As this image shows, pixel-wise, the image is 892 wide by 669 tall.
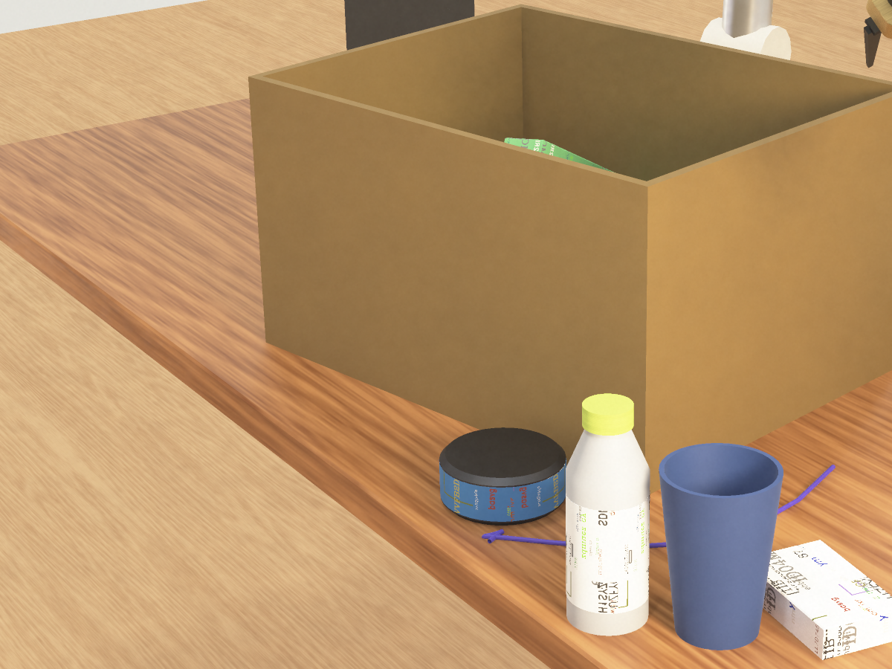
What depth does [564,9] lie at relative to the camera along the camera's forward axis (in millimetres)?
5967

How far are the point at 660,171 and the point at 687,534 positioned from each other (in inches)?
22.55

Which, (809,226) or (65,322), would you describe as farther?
(65,322)

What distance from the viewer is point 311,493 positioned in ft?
10.375

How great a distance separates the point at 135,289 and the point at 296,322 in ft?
0.711

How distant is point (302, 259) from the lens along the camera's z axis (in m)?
1.591

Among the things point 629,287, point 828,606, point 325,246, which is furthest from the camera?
point 325,246

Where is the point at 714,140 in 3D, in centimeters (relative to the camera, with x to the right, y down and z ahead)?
(21.4, -15.5, 164.1)

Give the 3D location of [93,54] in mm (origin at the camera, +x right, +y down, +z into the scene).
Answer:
(-964, -765, 5640)

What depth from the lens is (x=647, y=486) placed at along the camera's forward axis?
120.3 cm

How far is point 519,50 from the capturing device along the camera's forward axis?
1.767 meters

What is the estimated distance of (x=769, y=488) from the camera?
116.6 cm

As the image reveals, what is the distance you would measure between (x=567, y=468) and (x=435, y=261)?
0.308 meters

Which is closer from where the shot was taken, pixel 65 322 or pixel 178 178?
pixel 178 178

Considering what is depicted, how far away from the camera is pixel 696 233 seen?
1.354 metres

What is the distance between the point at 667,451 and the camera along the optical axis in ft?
4.575

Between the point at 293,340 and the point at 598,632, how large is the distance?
0.486m
